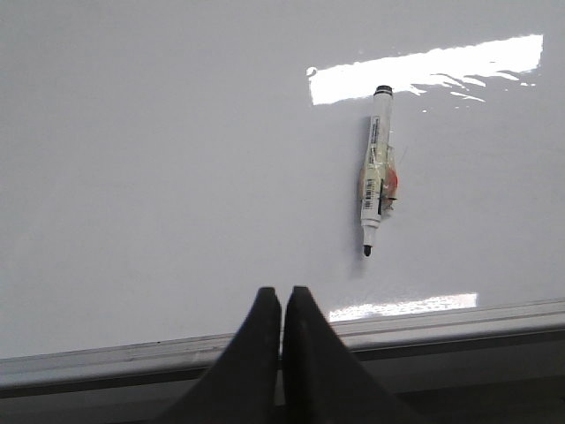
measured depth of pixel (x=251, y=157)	35.6 cm.
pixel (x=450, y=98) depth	37.1 cm.
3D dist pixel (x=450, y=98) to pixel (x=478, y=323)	18.3 cm.
